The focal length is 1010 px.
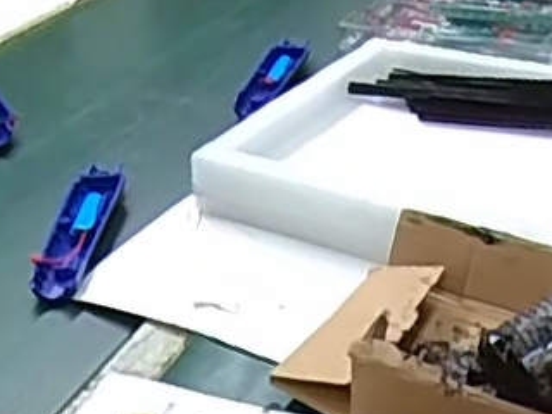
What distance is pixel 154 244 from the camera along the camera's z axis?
0.68m

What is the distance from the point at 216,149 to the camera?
69.3 cm

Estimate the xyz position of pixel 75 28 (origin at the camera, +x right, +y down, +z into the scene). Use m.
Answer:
(-0.222, -0.198, 1.123)

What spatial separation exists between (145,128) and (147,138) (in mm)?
28

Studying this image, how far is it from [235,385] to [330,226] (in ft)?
0.47

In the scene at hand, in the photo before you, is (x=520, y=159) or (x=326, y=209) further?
(x=520, y=159)

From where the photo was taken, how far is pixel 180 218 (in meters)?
0.70

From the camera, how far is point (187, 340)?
0.59 metres

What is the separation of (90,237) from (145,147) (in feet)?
0.44

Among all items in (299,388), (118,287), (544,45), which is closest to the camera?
(299,388)

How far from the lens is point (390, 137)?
0.82 metres

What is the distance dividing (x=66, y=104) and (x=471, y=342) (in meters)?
0.49

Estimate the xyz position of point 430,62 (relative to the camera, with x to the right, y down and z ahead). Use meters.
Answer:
(0.129, -0.121, 0.840)

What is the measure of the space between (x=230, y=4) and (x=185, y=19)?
0.241 feet

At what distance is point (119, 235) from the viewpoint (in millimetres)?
726

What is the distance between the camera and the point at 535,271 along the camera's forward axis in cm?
57.9

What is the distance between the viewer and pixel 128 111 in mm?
900

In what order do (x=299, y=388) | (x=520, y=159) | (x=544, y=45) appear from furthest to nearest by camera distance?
(x=544, y=45) > (x=520, y=159) > (x=299, y=388)

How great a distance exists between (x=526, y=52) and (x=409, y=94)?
13.5cm

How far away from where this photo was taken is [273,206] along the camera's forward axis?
67.1 centimetres

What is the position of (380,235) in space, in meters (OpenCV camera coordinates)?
(0.067, 0.018, 0.640)

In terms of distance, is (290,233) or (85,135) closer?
(290,233)
